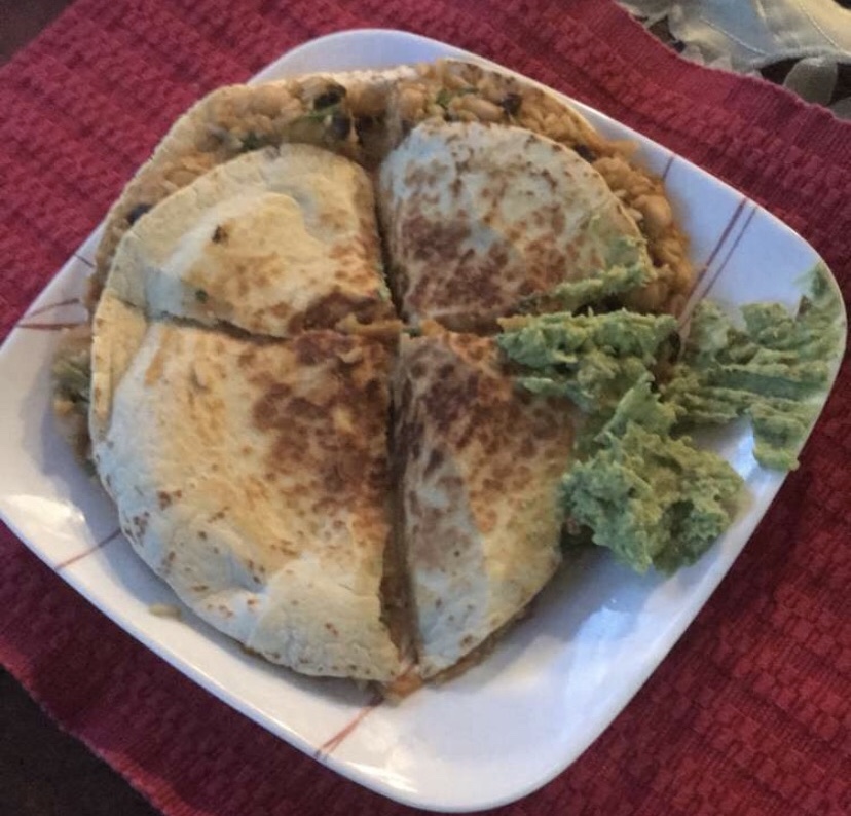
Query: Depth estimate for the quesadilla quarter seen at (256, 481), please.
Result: 65.0 centimetres
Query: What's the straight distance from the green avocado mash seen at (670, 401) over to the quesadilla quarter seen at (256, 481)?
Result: 15.5 centimetres
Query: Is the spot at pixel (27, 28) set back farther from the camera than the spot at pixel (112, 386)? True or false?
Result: true
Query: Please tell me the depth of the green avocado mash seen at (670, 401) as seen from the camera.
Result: 65.0 centimetres
